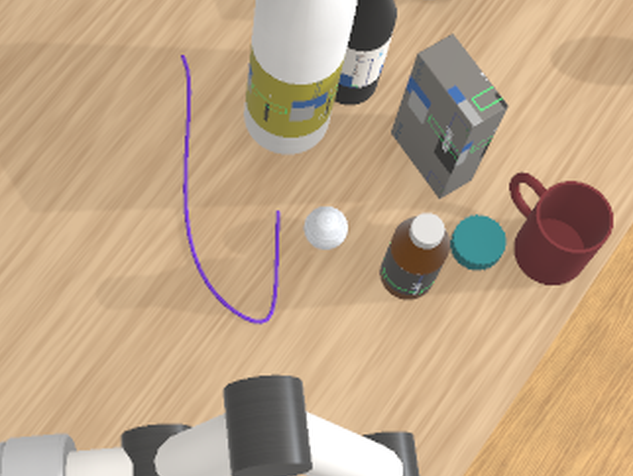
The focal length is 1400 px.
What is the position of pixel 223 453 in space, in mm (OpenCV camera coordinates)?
(-67, 155, 1003)

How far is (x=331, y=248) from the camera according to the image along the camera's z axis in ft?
4.51

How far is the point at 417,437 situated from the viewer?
1333mm

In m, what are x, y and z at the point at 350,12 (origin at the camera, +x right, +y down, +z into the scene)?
(0.030, -0.195, 1.218)

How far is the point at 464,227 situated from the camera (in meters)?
1.40

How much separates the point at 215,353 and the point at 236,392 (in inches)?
13.97

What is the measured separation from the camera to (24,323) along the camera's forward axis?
1.33m

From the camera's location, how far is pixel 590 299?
238.7 cm

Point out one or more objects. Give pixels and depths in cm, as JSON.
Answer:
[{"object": "bottle", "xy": [297, 48], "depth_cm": 121.8}, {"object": "cap", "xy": [478, 242], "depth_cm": 139.0}, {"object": "box", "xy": [447, 117], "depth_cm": 130.2}]

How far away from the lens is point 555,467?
227.9 cm

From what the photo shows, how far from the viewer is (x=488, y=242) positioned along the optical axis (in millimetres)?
1391

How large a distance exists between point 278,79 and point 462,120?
171mm

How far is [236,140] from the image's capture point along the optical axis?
56.13 inches
